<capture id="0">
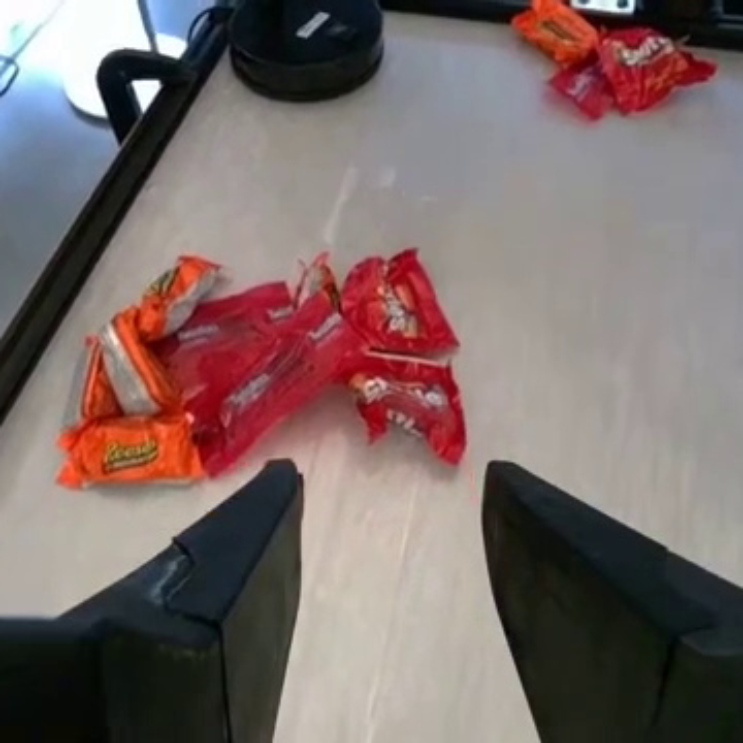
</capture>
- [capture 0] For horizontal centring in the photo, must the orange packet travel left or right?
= right
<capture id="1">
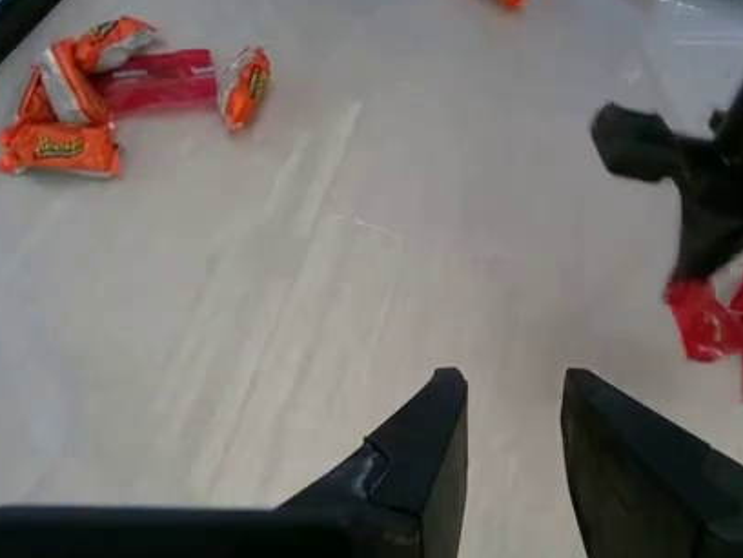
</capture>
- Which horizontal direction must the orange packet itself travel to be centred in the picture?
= right
